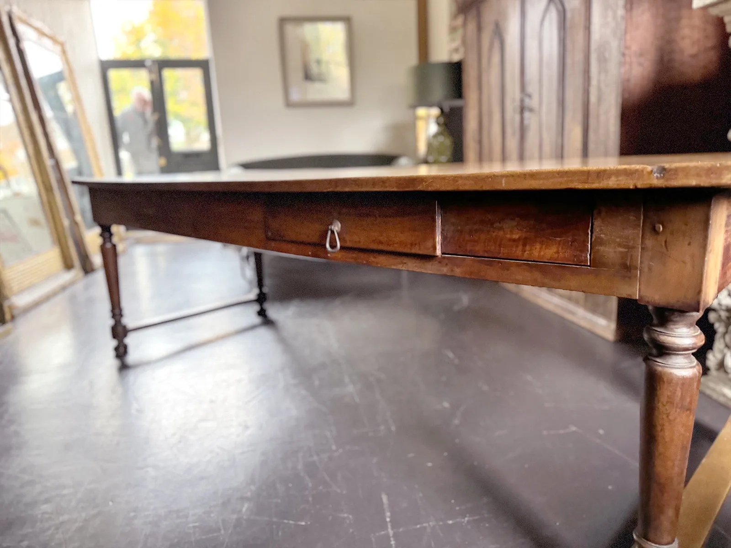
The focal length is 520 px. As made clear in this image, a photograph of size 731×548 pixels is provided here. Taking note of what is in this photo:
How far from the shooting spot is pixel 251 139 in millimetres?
5719

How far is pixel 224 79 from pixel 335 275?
311 cm

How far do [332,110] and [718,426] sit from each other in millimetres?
5021

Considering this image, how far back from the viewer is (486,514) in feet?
3.86

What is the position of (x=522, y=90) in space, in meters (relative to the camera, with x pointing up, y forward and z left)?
(0.99, 2.79, -0.85)

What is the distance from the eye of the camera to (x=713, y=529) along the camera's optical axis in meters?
1.12

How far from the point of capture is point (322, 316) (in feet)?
9.03

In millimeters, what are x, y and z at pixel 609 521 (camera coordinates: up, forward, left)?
(-546, 1144, -539)

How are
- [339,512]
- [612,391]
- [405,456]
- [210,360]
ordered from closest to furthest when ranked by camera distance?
[339,512] < [405,456] < [612,391] < [210,360]

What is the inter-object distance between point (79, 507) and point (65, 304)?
7.60 ft

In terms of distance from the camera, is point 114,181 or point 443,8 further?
point 443,8

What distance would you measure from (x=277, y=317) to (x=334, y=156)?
2743 millimetres

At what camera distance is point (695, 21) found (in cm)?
185

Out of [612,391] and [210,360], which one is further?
[210,360]

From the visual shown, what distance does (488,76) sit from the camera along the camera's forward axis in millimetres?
3141

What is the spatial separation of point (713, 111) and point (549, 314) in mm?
1146

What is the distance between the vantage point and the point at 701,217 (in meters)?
0.58

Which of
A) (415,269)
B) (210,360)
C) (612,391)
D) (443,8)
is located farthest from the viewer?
(443,8)

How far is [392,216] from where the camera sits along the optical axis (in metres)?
0.89

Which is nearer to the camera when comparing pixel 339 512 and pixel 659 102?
pixel 339 512

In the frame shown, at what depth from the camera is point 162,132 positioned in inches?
245

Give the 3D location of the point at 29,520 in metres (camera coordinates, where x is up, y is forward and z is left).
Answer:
(-0.59, 1.23, 0.80)

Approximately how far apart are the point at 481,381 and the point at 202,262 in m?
3.18
